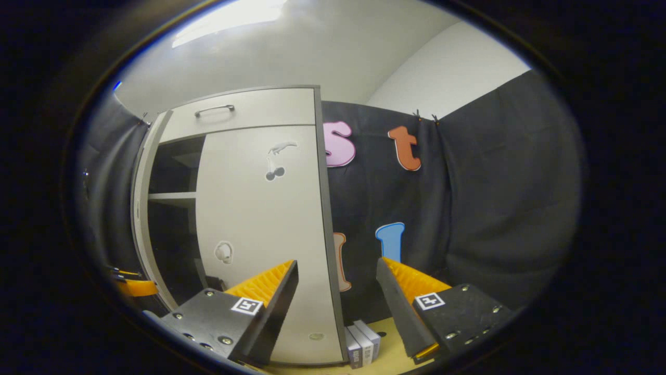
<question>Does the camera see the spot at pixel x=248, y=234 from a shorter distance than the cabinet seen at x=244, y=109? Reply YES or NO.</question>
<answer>YES</answer>
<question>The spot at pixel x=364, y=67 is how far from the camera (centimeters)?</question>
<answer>The camera is 135.9cm from the spot at pixel x=364, y=67.</answer>
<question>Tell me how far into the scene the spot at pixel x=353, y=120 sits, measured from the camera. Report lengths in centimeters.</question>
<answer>Somewhere near 71.4cm.</answer>
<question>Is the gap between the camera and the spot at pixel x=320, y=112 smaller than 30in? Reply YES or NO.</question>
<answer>YES</answer>
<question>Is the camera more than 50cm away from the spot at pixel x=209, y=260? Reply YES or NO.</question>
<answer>NO</answer>
